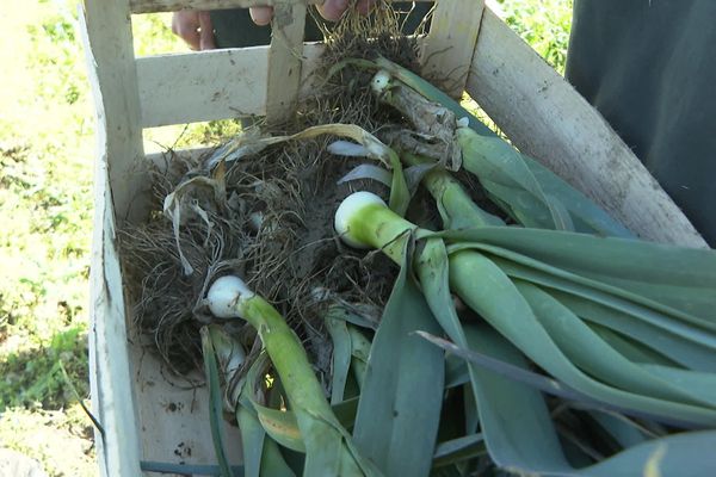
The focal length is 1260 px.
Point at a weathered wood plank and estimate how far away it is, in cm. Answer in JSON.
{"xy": [569, 134], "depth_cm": 135.5}
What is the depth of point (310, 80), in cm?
140.6
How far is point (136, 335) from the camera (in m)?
1.277
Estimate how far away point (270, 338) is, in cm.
115.9
